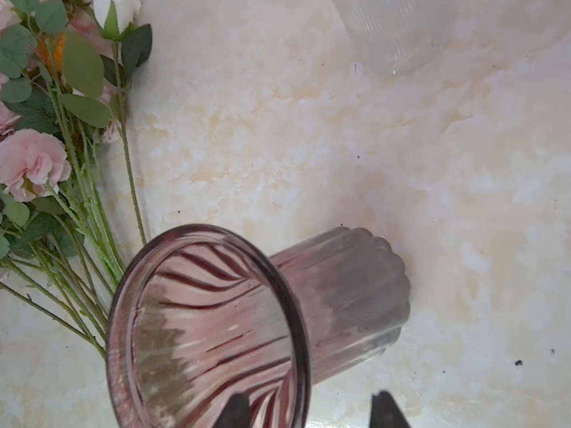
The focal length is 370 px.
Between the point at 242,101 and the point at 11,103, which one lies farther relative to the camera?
the point at 11,103

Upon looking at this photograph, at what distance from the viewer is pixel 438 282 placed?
30.1 cm

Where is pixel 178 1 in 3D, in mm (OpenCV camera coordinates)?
(-130, -245, 458)

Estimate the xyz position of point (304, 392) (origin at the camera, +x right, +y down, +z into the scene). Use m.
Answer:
(0.007, 0.055, 0.125)

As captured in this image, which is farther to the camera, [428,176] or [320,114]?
[320,114]

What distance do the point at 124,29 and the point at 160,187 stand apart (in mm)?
194

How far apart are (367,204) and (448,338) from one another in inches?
4.83

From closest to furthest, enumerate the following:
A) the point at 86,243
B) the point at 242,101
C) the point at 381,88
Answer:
the point at 381,88 → the point at 242,101 → the point at 86,243

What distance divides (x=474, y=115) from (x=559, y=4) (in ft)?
0.320

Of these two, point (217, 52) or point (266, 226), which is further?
point (217, 52)

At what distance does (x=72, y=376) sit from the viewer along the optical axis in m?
0.503

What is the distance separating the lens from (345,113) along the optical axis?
34.7 centimetres

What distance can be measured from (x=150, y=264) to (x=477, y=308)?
0.248 m

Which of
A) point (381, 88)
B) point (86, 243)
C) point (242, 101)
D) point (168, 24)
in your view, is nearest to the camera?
point (381, 88)

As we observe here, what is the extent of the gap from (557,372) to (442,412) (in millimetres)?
89

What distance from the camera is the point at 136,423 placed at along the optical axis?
161 millimetres

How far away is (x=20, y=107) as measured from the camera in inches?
18.71

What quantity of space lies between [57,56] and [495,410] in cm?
56.8

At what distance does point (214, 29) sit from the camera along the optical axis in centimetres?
42.8

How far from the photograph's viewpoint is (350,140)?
34.3 cm

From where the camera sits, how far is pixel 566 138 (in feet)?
0.864

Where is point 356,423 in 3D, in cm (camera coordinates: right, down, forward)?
(6.3, 17.1, 32.7)

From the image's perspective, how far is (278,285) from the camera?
12.8 centimetres
